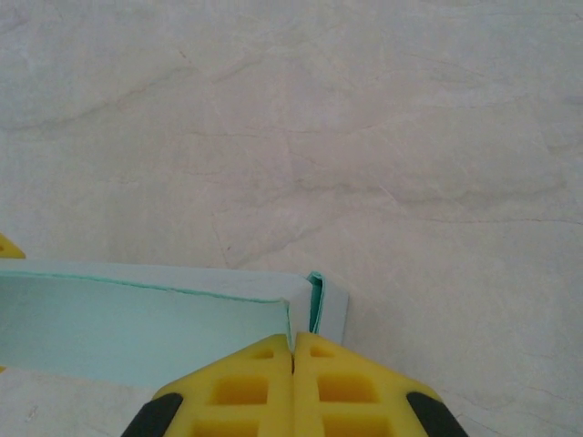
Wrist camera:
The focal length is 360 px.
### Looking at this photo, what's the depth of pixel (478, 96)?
The depth is 0.224m.

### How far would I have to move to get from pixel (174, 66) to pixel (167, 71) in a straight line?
I get 0.007m.

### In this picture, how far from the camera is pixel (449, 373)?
Roughly 0.187m.

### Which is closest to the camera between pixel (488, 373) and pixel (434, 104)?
Pixel (488, 373).

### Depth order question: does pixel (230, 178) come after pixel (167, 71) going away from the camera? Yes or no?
no

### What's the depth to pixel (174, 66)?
The camera is 0.289m from pixel (174, 66).

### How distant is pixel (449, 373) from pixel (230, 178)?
Just about 0.177m.

